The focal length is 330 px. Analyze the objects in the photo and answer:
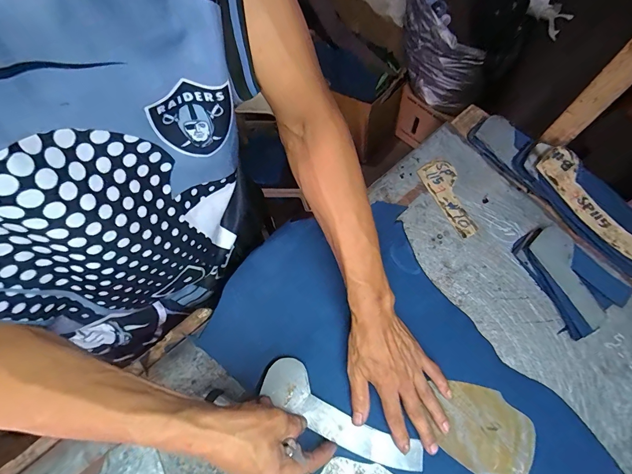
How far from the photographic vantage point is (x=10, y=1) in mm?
159

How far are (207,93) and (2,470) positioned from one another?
0.460 meters

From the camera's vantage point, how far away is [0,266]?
246 millimetres

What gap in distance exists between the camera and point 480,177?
20.14 inches

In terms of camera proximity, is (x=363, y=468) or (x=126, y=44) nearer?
(x=126, y=44)

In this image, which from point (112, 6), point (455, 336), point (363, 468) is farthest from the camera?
point (455, 336)

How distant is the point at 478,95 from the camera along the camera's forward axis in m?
1.180

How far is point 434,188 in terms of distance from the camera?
19.92 inches

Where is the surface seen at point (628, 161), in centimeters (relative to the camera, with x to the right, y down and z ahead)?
(108.4, -26.2, 109.6)

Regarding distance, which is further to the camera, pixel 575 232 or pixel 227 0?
pixel 575 232

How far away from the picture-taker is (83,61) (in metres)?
0.195

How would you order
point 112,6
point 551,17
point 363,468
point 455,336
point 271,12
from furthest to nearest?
point 551,17, point 455,336, point 363,468, point 271,12, point 112,6

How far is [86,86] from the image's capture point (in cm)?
20.5

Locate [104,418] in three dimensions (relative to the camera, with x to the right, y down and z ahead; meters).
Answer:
(-0.171, 0.148, 0.281)

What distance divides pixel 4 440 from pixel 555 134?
180.3 cm

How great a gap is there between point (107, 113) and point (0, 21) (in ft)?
0.225

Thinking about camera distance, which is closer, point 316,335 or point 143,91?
point 143,91

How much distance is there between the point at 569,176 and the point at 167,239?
0.534m

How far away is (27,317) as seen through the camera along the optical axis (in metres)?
0.292

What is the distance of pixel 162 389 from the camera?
31.6cm

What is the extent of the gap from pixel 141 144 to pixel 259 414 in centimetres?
26.1

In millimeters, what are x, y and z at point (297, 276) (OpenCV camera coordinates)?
(-24, 53, 449)

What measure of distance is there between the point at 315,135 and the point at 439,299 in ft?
0.895
